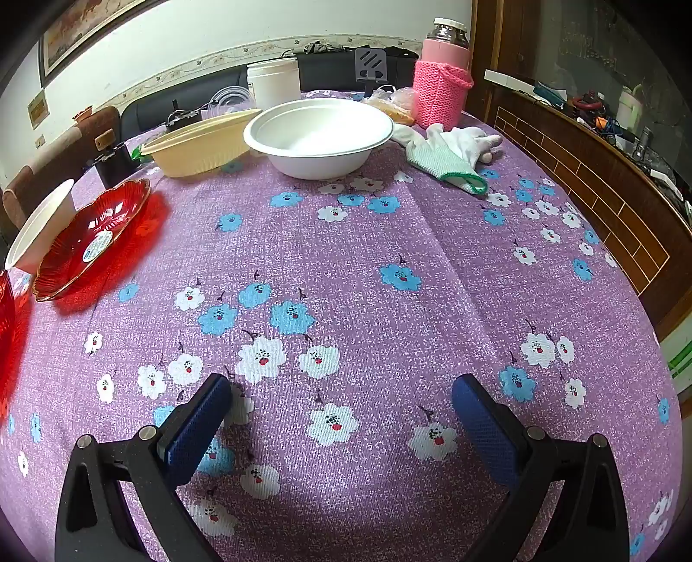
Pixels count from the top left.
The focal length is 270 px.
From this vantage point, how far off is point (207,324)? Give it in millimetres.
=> 131 millimetres.
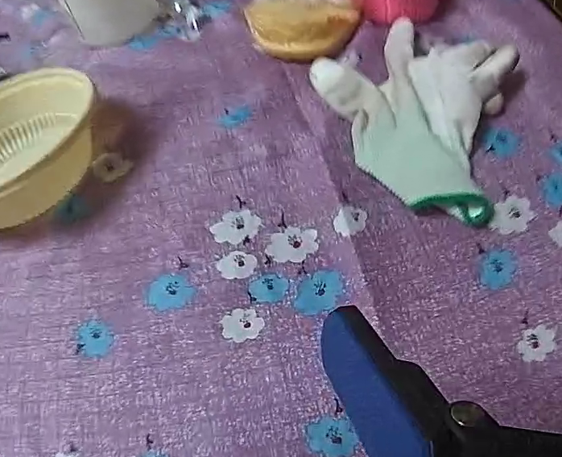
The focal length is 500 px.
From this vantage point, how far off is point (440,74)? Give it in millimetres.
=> 289 millimetres.
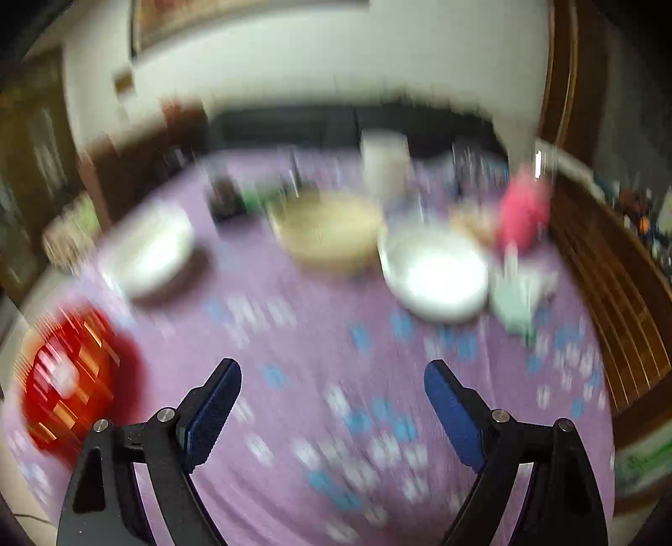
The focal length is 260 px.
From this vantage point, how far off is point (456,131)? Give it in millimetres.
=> 1089 millimetres.
